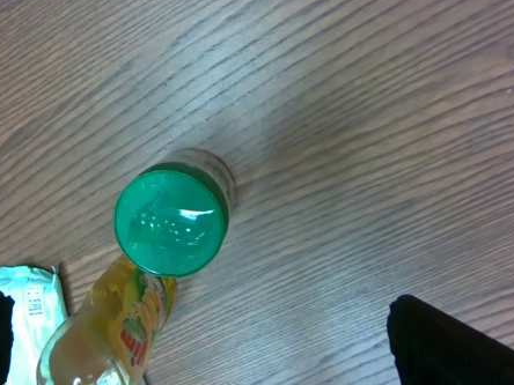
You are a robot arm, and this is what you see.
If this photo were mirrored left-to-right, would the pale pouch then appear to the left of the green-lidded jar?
No

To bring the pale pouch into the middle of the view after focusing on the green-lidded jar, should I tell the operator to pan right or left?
Left

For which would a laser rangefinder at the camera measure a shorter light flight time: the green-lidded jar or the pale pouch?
The green-lidded jar

